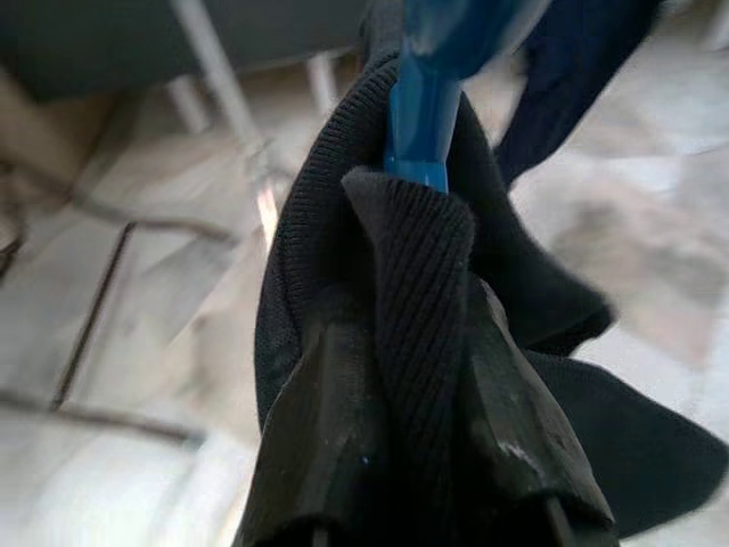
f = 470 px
Prompt: Where along the depth axis is pixel column 345, row 325, counting from the camera (centimeters)? Number only.
Response: 6.9

Prompt: Where along the depth axis is pixel column 691, row 242, counting from the camera (centimeters)? Number only.
Response: 88.6

Prompt: Where along the depth axis is pixel column 587, row 262, counting from the camera (centimeters)? Number only.
Response: 88.6

Prompt: Where along the depth axis is pixel column 612, row 260, counting from the camera (centimeters)? Number only.
Response: 88.3

Prompt: Where along the depth axis is pixel column 302, row 188, counting from the camera (centimeters)? Number only.
Response: 9.6

Prompt: Where along the depth axis is pixel column 377, row 152, counting from the camera (centimeters)? Number only.
Response: 9.2

Prompt: Pixel column 406, row 204 — depth (centimeters)? Number only.
Response: 6.1

Prompt: In three-dimensional space, how far apart are pixel column 691, row 242 and pixel column 377, row 152 (centimeters)? Number only.
Response: 101.2

